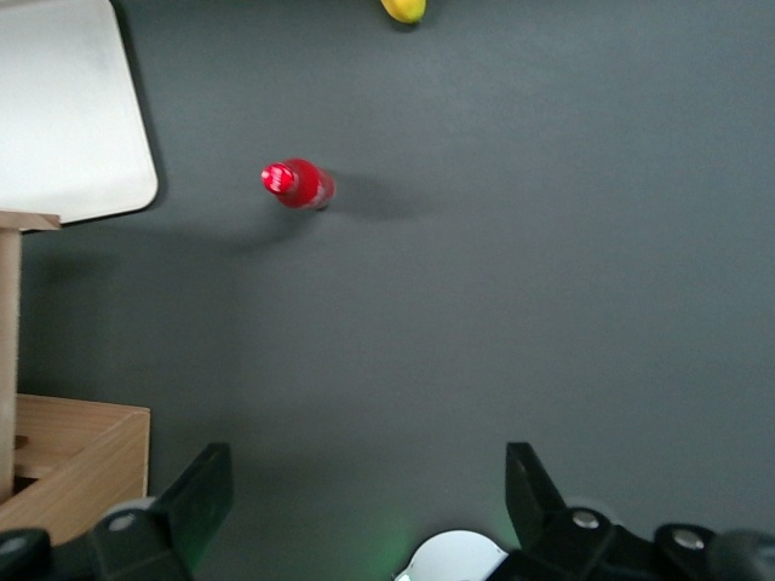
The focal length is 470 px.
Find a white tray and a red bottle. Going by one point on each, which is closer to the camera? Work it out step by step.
White tray: pixel (76, 162), depth ≈ 59.5 cm
Red bottle: pixel (299, 184), depth ≈ 47.1 cm
Compare the depths: 47.1 < 59.5
Closer: red bottle
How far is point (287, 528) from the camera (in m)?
0.676
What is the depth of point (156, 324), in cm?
62.7
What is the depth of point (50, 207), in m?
0.603
